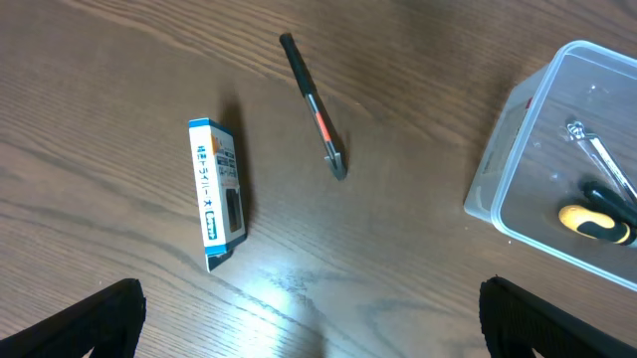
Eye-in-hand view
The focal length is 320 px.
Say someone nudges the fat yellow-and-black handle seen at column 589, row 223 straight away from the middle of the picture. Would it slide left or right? right
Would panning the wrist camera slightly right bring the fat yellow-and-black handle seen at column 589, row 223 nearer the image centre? yes
